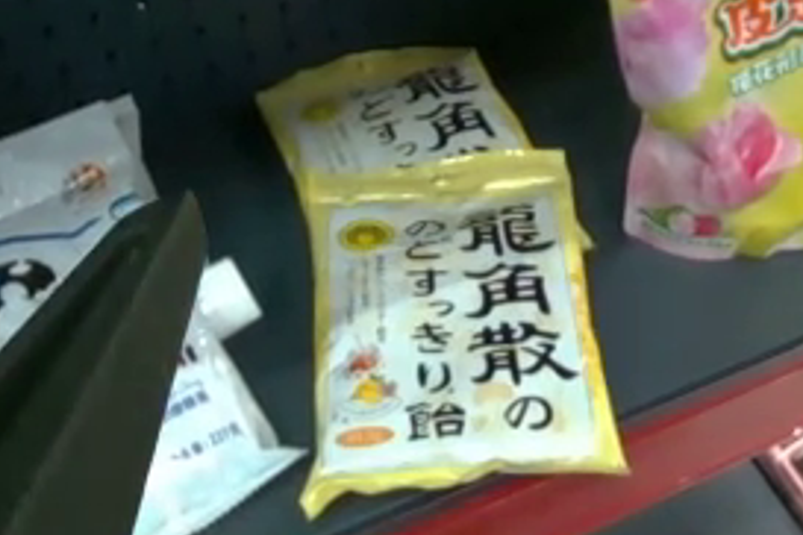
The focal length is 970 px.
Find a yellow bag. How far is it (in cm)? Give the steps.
Location: (463, 398)
Edge pixels: (316, 344), (587, 306)
Apparent size = sqrt((587 - 316)^2 + (344 - 306)^2) = 274 px
True size: about 12.3 cm
Depth = focal length * true size / apparent size = 970 * 12.3 / 274 = 43.5 cm
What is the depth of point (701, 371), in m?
0.449
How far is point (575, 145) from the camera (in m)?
0.548
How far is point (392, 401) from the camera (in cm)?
40.4
